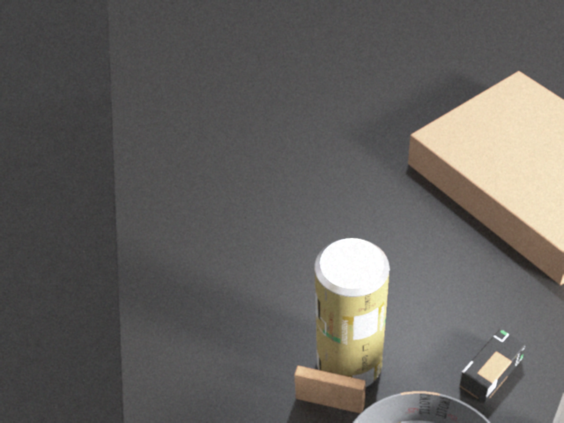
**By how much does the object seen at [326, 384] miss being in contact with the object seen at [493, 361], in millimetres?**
78 millimetres

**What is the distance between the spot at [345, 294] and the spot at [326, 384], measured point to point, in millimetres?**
100 millimetres

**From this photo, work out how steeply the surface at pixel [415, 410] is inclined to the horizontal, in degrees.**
86 deg

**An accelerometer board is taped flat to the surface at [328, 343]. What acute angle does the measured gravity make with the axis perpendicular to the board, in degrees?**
90 deg

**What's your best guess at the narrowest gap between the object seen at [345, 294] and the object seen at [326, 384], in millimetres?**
6 millimetres

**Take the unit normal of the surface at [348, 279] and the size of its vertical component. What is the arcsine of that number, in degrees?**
90 deg

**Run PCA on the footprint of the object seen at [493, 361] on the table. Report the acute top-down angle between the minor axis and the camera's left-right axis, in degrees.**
45 deg

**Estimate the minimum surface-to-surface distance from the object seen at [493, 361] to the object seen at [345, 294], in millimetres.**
63 millimetres

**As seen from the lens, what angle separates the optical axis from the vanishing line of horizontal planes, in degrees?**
48 deg

